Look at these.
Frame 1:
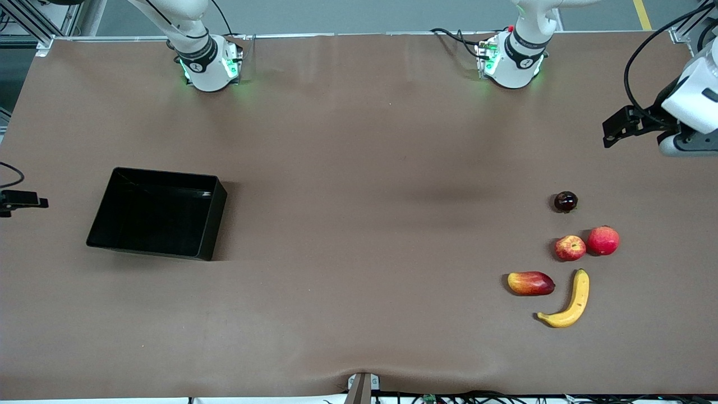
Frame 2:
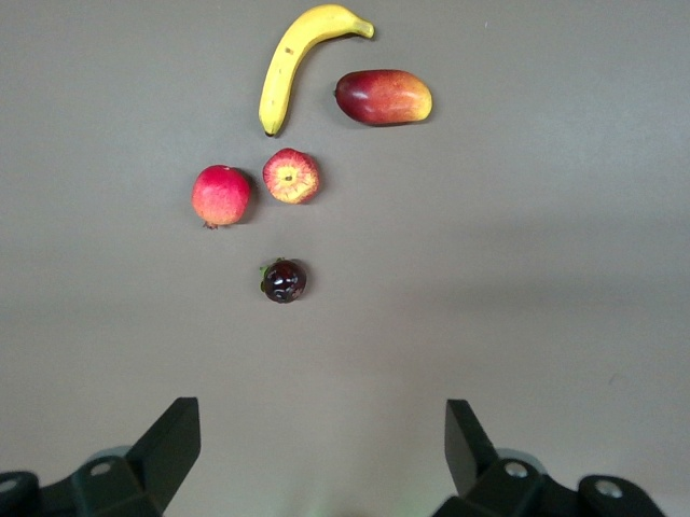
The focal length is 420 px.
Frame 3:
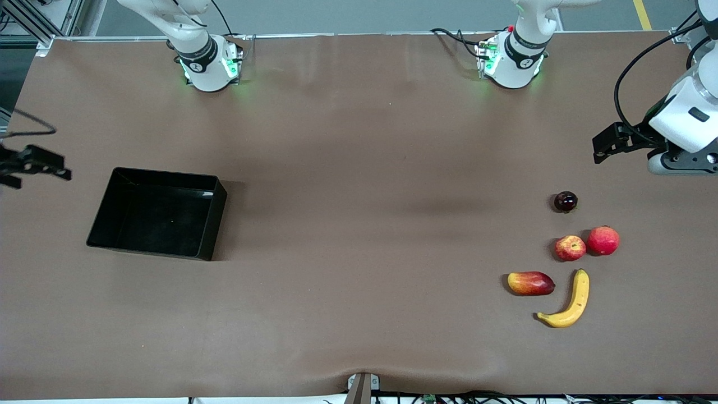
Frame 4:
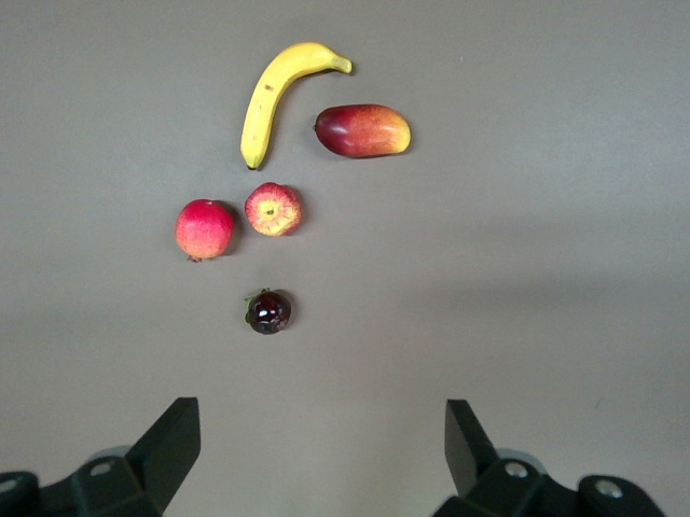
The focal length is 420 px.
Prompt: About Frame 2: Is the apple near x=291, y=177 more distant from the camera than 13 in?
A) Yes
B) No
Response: A) Yes

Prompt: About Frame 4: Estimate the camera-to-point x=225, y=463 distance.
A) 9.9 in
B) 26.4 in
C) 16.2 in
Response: B) 26.4 in

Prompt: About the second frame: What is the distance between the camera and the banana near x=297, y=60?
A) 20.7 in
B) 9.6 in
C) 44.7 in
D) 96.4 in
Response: A) 20.7 in

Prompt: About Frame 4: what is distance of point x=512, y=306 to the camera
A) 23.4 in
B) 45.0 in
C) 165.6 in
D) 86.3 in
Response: A) 23.4 in

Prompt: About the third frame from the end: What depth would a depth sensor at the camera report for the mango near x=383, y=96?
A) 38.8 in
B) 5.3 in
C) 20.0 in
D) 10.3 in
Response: C) 20.0 in

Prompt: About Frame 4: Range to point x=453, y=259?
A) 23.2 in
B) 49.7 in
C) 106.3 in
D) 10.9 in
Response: A) 23.2 in

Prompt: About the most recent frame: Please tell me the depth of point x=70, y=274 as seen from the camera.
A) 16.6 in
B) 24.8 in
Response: B) 24.8 in

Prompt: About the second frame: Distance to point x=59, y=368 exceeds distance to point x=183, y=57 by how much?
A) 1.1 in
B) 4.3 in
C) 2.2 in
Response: B) 4.3 in

